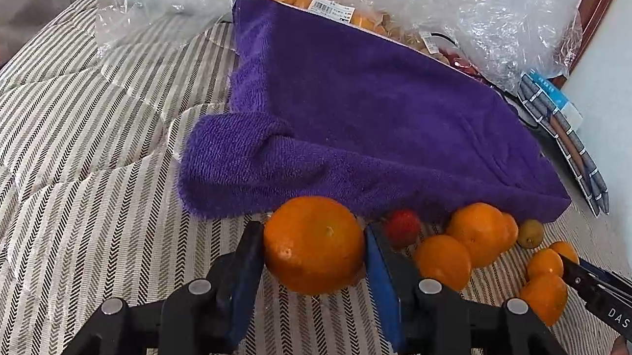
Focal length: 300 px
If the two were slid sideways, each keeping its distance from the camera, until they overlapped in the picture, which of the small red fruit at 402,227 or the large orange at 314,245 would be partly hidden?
the small red fruit

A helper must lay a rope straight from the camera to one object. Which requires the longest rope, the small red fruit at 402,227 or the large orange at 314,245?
the small red fruit

